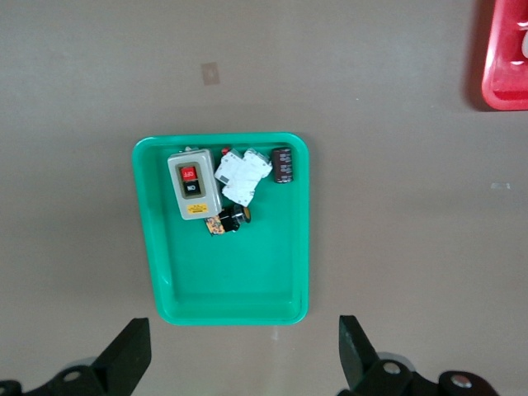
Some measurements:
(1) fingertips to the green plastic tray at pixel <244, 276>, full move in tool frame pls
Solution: 1.1 inches left / 4.1 inches down / 15.4 inches forward.
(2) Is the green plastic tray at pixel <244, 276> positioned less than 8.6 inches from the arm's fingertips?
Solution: No.
